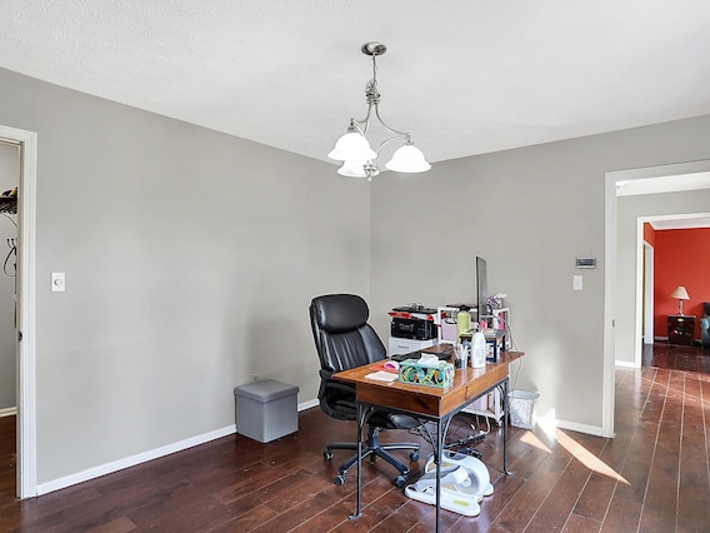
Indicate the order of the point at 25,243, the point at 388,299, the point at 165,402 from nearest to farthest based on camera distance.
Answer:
the point at 25,243
the point at 165,402
the point at 388,299

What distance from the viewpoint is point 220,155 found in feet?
11.5

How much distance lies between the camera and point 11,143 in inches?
100

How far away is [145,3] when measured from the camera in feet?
6.02

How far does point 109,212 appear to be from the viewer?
9.41ft

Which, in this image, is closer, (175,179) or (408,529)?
(408,529)

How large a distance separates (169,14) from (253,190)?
6.27ft

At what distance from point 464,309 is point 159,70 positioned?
9.05ft

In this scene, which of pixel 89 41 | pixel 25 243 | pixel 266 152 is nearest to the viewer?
pixel 89 41

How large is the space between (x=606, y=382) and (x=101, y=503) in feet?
12.0

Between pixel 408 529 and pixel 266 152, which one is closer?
pixel 408 529

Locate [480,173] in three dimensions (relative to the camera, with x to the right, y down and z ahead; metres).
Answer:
(1.21, -0.89, 4.14)

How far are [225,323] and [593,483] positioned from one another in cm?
284

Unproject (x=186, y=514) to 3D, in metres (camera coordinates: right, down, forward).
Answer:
(-0.92, 1.36, 2.36)

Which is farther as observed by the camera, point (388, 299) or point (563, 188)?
point (388, 299)

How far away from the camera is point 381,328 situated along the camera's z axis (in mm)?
4863

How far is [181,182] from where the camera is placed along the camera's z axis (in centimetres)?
325

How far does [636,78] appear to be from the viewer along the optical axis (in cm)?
251

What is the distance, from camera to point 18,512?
2364 millimetres

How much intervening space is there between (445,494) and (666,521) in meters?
1.16

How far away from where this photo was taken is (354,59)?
230cm

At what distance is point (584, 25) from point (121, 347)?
10.7 ft

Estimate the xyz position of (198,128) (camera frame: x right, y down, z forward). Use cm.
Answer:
(-121, -107, 334)
